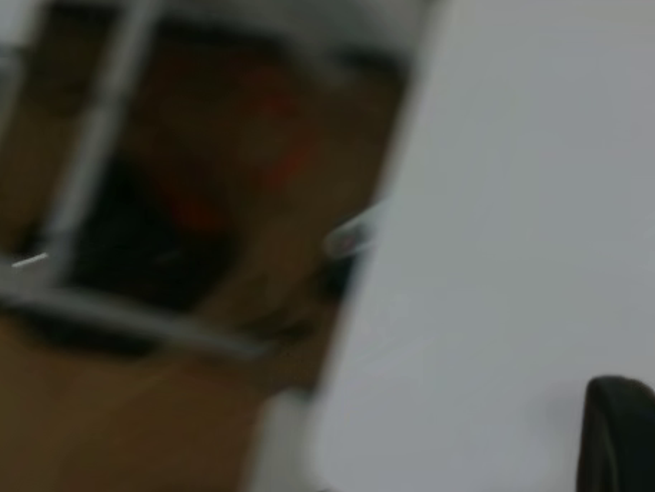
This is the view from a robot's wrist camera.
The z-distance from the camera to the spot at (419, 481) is 430 mm.
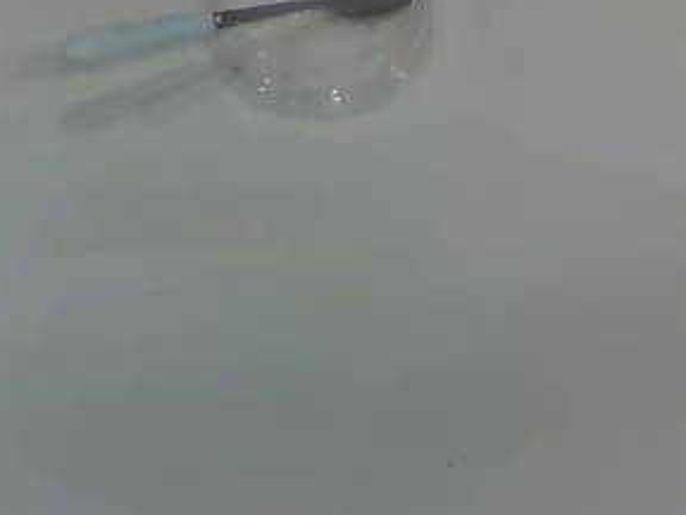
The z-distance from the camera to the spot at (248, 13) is 570 mm.
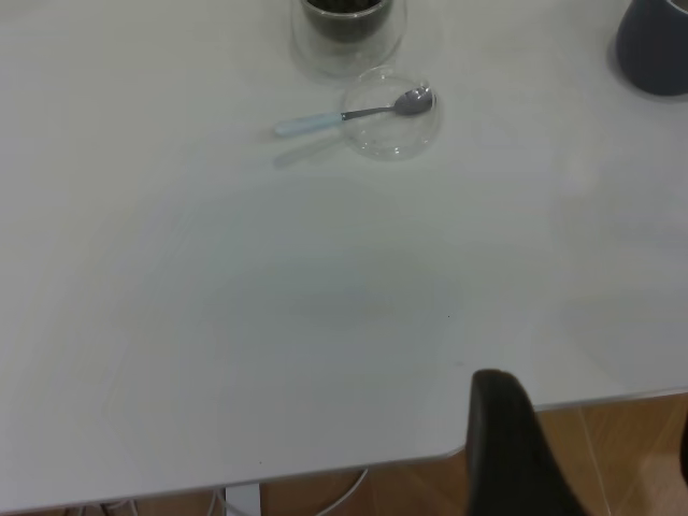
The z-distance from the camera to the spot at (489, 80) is 580 mm.
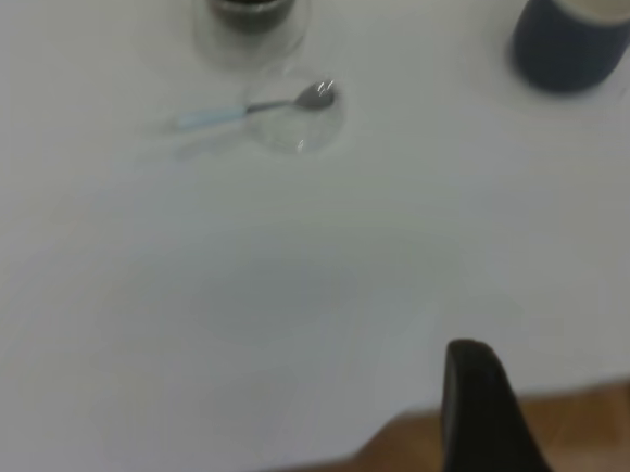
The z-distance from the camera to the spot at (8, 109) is 562 mm.
